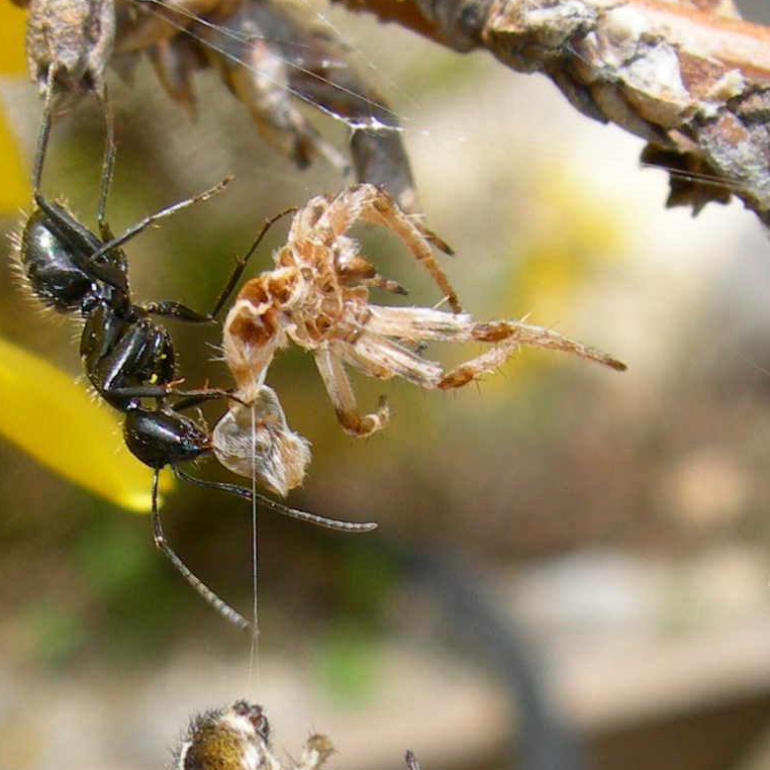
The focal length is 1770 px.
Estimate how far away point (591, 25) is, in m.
0.04
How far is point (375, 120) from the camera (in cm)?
4.4
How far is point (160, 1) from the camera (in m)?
0.04
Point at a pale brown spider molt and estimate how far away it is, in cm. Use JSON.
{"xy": [348, 329], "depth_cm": 4.8}
